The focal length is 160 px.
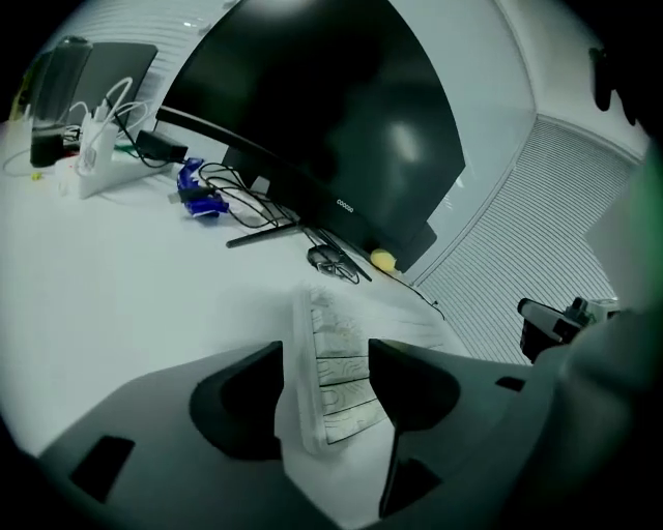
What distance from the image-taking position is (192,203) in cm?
14.1

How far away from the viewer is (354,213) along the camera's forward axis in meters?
0.302

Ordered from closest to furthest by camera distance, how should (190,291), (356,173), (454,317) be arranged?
1. (190,291)
2. (356,173)
3. (454,317)

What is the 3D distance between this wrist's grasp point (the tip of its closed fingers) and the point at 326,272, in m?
0.168

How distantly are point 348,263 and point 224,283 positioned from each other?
0.218 m

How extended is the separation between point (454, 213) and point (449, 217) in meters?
0.040

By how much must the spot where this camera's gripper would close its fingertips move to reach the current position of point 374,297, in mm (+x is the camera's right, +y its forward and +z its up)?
(90, 231, -22)

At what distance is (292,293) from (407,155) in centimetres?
33.7

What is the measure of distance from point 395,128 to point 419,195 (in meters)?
0.190

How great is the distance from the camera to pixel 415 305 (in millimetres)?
516

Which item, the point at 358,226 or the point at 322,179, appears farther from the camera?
the point at 358,226

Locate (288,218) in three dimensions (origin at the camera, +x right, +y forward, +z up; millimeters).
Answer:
(-92, 324, 98)

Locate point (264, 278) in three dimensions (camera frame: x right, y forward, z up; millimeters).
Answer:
(-79, 177, -17)

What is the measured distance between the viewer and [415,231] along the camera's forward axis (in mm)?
455

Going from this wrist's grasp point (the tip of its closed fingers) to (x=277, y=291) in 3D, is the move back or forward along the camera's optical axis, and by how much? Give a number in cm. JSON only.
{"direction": "forward", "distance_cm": 6.6}

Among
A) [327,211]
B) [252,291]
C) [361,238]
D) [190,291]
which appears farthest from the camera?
[361,238]

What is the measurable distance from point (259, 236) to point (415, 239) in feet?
1.950

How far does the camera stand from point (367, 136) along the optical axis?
20.8cm

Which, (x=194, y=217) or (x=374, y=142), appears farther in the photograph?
(x=374, y=142)

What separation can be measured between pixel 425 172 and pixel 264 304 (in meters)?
0.428

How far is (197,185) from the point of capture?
15.8 cm

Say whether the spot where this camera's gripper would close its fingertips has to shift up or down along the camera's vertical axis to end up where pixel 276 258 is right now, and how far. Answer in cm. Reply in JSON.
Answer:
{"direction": "up", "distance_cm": 6.2}

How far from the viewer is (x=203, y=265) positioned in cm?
13.3

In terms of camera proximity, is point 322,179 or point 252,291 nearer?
point 252,291

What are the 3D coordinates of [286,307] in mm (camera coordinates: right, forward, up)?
(-50, 167, -49)

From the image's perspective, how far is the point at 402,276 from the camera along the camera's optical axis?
71.8 cm

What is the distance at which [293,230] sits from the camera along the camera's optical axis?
313 mm
